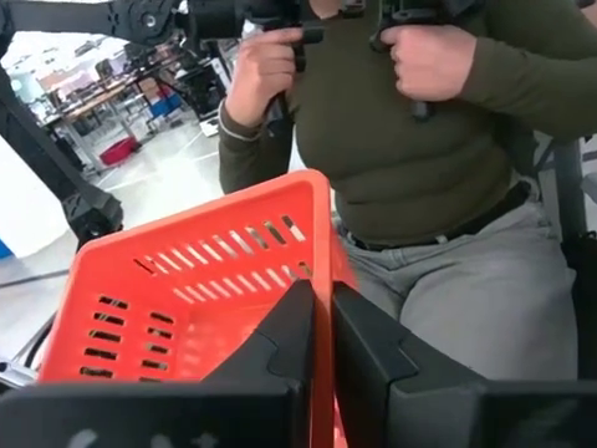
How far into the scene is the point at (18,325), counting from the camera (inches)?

97.5

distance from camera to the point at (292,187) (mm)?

136

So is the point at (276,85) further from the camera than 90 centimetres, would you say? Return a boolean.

False

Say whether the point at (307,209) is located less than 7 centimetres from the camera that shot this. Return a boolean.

False

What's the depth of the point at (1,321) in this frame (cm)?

260.9

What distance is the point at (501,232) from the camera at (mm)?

652

